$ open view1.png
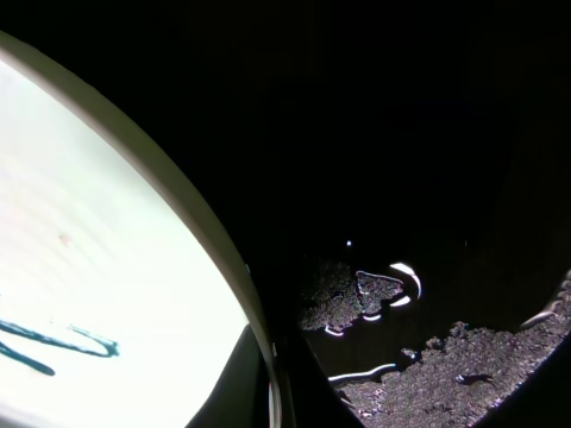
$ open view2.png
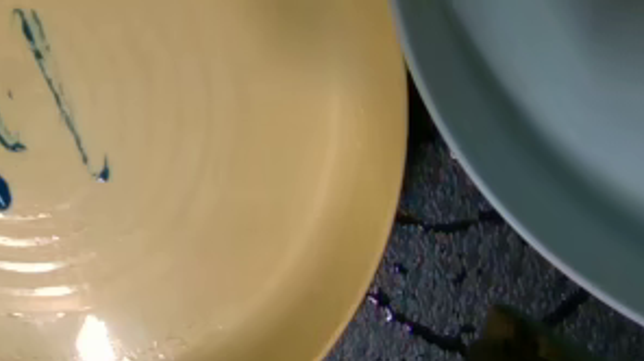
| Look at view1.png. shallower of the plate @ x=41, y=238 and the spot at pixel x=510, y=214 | The spot at pixel x=510, y=214 |
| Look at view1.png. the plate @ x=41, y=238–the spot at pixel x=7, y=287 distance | 3 centimeters |
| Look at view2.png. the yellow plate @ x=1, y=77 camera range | 16 centimeters |
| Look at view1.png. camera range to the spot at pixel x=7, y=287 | 12 centimeters |
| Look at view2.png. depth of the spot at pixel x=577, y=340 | 17 centimeters |
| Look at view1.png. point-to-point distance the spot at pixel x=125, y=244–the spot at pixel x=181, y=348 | 4 centimeters |
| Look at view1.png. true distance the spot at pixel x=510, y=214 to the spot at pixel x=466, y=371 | 4 centimeters |
